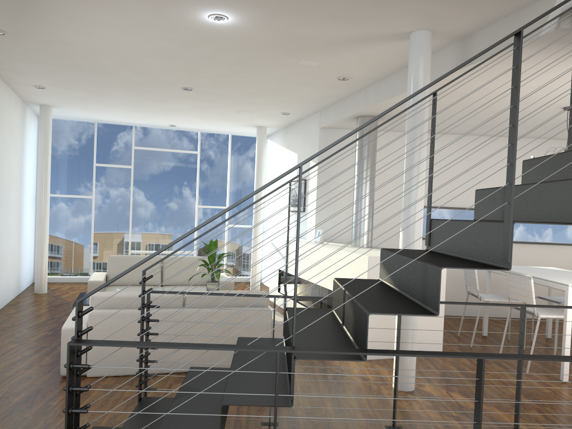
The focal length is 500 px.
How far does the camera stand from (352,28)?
328cm

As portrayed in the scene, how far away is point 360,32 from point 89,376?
295 centimetres

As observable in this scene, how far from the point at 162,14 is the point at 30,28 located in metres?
1.10

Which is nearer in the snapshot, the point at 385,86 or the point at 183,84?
the point at 385,86

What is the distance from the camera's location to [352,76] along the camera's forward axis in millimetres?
4403

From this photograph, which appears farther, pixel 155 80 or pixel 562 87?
pixel 155 80

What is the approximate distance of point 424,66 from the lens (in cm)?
327

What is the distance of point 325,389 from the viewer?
331cm

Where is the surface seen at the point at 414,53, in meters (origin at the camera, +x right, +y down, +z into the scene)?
(0.85, -1.16, 3.29)

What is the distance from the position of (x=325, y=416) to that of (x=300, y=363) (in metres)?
0.99

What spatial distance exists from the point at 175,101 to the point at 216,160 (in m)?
2.33

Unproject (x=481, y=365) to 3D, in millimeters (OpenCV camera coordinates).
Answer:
(658, 465, 1669)

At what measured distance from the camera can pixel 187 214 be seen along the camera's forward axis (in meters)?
7.92

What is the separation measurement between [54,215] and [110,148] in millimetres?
1280

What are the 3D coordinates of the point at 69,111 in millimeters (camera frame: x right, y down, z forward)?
(-2921, -1558, 6682)

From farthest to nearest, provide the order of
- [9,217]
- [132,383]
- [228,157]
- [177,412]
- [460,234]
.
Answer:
[228,157] → [9,217] → [132,383] → [460,234] → [177,412]

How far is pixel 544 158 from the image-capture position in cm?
242

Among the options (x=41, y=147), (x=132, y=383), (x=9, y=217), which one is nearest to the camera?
(x=132, y=383)

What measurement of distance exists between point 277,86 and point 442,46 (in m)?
1.80

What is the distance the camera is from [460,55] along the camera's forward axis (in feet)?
11.2

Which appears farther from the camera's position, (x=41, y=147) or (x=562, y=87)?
(x=41, y=147)

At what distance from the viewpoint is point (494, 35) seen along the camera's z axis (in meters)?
3.09

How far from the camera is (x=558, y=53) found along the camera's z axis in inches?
119
